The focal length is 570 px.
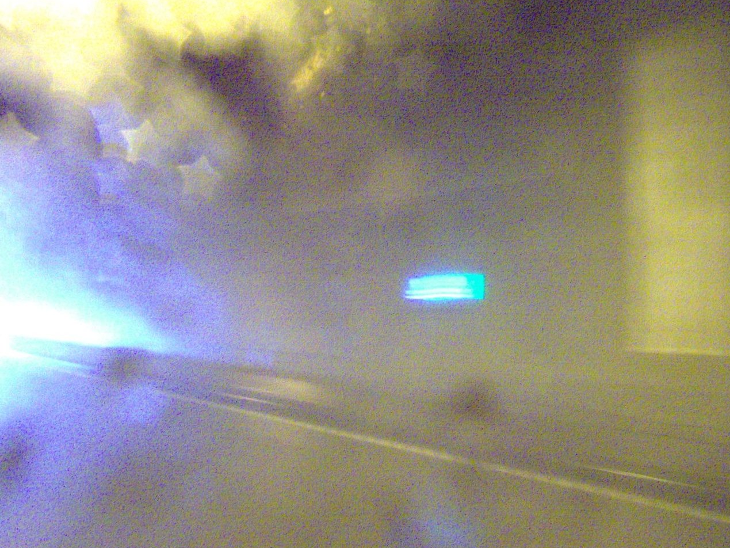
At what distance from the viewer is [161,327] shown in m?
12.1

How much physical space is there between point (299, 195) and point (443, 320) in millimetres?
3238

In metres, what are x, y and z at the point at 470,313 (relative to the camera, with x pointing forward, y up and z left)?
(6.94, -0.46, -1.29)

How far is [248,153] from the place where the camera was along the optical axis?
31.9ft

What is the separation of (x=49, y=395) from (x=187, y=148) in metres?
4.82

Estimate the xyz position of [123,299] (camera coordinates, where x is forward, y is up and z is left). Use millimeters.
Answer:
(13655, -591, 5690)

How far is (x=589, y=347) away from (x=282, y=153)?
550 centimetres

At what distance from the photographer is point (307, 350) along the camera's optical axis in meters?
8.84

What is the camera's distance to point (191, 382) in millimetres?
11238

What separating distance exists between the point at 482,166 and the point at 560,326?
203 cm

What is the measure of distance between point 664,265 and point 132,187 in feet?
35.7

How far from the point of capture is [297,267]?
9174 millimetres

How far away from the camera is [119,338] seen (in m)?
13.3

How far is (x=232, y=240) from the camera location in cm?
1038

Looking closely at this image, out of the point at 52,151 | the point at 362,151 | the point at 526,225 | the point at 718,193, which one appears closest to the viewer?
the point at 718,193

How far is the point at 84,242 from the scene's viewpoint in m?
15.0

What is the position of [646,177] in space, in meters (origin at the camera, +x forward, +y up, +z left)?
(5.63, 0.93, -2.79)

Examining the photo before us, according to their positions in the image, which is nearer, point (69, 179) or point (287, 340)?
point (287, 340)

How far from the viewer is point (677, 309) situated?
542 centimetres

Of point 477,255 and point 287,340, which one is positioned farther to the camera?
point 287,340

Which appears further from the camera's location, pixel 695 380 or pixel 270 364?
pixel 270 364

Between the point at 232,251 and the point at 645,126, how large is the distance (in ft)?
23.6

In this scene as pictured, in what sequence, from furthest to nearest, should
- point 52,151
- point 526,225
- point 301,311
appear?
point 52,151 > point 301,311 > point 526,225
